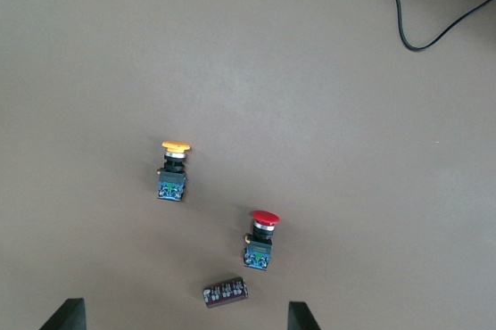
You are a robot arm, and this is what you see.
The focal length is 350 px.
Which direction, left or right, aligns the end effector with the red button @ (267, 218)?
right

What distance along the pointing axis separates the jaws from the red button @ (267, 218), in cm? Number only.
31.0

